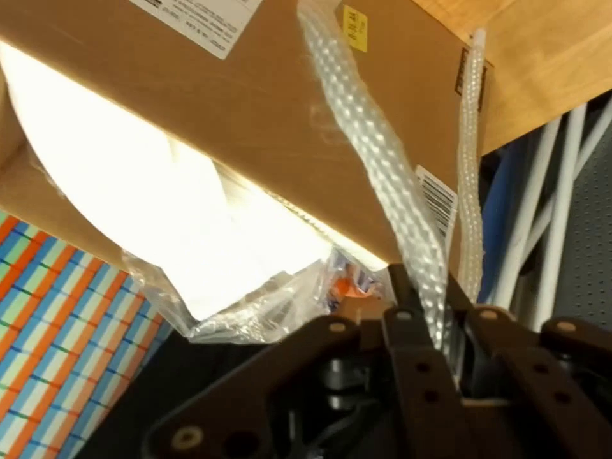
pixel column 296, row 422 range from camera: 10.8 cm
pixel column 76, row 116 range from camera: 35.6 cm
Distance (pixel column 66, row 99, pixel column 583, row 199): 118.1 cm
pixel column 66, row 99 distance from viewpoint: 34.6 cm
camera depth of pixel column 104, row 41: 29.7 cm
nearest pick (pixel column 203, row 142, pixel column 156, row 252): Pixel column 203, row 142
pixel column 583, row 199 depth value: 114.2 cm
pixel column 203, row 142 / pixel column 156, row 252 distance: 18.8 cm
